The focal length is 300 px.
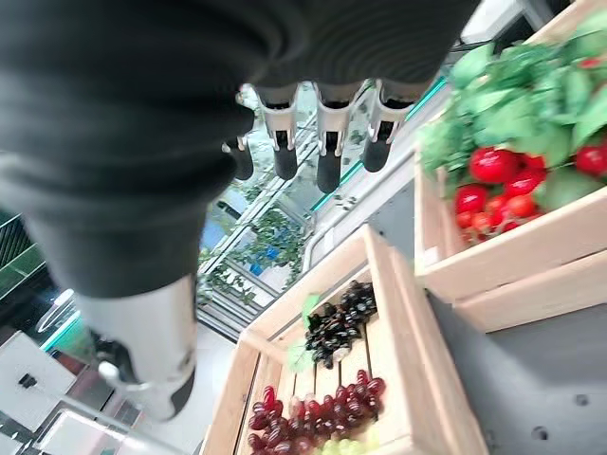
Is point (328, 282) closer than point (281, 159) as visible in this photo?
No

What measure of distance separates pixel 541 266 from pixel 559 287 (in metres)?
0.031

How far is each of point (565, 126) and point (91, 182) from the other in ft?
1.059

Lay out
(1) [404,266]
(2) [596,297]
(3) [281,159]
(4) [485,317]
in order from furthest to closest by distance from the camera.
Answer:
1. (1) [404,266]
2. (4) [485,317]
3. (2) [596,297]
4. (3) [281,159]

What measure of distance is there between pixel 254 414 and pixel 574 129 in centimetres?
47.9

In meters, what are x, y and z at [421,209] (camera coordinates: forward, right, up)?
(0.364, 0.160, 0.039)

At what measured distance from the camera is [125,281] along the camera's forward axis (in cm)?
6.6

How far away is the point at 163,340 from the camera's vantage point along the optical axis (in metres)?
0.081

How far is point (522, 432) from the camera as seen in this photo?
9.64 inches

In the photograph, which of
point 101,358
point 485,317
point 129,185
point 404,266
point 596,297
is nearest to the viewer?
point 129,185

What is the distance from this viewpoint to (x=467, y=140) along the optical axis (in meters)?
0.327

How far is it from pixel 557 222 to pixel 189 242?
0.242m

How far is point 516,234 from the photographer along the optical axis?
0.713ft

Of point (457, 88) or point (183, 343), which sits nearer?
point (183, 343)

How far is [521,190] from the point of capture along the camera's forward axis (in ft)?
1.057

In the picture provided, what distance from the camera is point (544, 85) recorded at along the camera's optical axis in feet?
0.911

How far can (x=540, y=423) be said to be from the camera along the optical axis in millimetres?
239

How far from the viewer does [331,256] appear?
19.14 inches

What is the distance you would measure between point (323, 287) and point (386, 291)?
0.568 feet

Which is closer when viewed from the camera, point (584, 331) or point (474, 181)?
point (584, 331)

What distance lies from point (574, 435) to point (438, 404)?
9.3 centimetres

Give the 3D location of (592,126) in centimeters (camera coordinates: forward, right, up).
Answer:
(19.3, 19.8, 7.6)

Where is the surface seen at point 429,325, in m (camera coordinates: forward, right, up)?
(0.365, 0.169, -0.102)
